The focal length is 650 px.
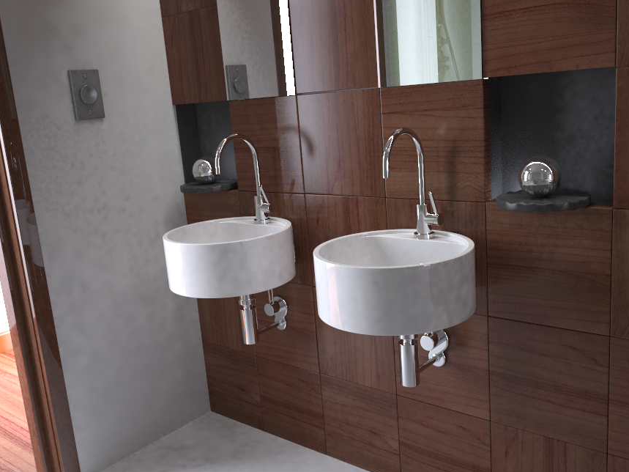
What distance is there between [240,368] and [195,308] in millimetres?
306

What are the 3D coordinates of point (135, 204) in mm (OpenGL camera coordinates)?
(-655, 117, -2371)

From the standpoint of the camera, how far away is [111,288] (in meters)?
2.32

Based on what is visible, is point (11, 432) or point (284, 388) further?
point (11, 432)

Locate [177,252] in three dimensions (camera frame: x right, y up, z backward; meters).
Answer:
(-0.41, -0.05, -1.95)

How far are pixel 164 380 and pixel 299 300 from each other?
699 millimetres

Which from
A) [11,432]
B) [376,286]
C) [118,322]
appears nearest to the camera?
[376,286]

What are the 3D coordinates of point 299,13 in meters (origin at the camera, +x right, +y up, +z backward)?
(-0.04, 0.68, -1.98)

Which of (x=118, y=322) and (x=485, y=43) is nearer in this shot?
(x=485, y=43)

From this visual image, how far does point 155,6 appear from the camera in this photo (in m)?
2.37

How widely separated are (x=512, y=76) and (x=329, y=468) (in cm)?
142

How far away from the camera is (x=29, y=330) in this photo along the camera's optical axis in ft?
7.06

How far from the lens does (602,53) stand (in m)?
1.47

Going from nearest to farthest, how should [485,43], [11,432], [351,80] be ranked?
[485,43] → [351,80] → [11,432]

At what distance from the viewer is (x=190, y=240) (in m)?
2.23

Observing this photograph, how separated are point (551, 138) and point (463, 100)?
0.24m

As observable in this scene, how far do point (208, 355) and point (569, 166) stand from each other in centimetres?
161

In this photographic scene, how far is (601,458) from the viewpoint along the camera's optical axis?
167cm

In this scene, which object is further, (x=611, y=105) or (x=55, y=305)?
(x=55, y=305)

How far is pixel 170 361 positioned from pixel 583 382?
1.54 m

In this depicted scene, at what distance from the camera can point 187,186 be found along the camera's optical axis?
2390mm

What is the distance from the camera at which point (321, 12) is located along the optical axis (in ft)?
6.34

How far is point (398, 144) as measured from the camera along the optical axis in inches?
73.2
